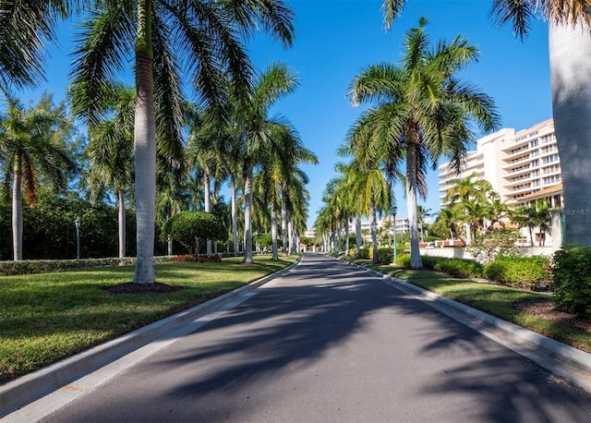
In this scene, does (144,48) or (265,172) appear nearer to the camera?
(144,48)

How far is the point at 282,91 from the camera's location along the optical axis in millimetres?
21547

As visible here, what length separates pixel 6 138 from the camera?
18.7 meters

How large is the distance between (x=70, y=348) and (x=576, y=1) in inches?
325

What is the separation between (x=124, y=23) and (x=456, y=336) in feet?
37.8

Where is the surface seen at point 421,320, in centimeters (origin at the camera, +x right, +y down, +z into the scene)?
(240, 208, 718)

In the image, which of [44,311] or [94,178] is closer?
[44,311]

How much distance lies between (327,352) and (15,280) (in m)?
9.93

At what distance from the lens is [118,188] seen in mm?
25359

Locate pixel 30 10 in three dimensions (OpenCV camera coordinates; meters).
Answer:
(-5.26, -3.99, 7.50)

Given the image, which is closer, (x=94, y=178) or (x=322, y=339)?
(x=322, y=339)

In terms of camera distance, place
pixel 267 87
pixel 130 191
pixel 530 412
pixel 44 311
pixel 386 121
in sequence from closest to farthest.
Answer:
pixel 530 412, pixel 44 311, pixel 386 121, pixel 267 87, pixel 130 191

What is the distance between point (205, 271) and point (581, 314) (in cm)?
1342

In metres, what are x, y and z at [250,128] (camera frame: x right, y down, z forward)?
(-2.52, -4.65, 21.23)

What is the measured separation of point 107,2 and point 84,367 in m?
7.25

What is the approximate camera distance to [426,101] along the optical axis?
14406mm

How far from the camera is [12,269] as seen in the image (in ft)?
46.5

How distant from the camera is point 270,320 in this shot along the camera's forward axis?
7.28 metres

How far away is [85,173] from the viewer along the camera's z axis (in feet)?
94.2

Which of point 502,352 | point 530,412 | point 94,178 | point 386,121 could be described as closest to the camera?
point 530,412

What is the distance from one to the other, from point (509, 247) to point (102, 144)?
18.6 metres

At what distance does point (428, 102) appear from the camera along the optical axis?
14.3 meters

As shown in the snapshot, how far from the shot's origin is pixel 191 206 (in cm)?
5684
